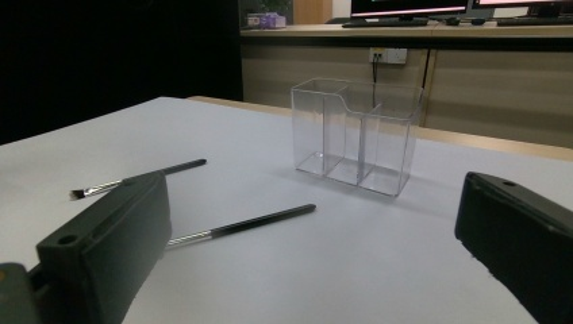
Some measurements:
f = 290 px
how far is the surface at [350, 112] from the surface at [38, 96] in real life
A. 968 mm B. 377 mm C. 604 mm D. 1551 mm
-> A
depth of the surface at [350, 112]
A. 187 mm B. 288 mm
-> B
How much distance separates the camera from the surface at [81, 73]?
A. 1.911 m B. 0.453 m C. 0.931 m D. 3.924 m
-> C
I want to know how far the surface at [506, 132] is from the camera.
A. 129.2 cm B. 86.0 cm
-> A
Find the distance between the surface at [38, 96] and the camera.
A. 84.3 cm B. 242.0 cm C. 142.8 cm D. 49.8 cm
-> A
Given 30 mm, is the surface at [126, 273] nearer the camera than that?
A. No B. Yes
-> A
